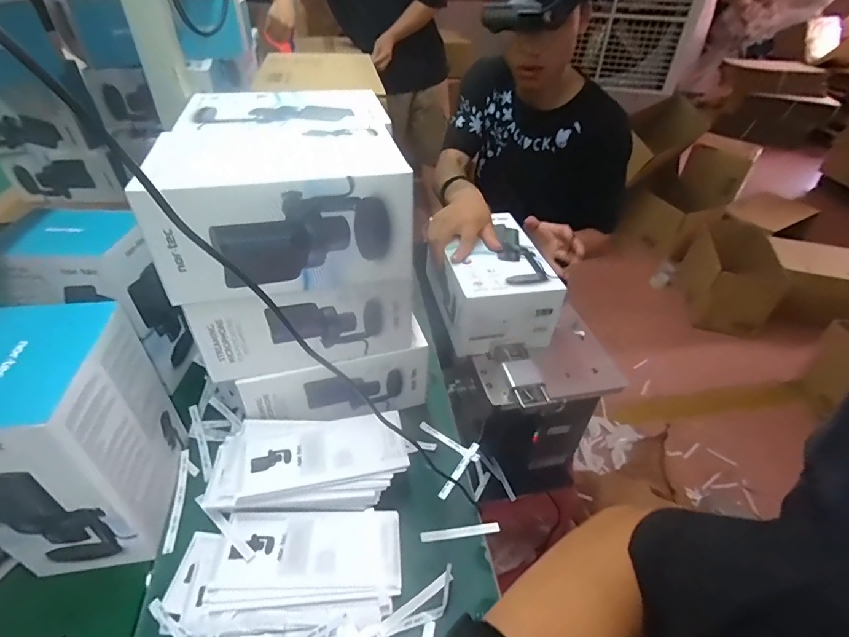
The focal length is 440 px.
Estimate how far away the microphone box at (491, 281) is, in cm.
72.5
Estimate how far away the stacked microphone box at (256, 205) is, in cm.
49.5
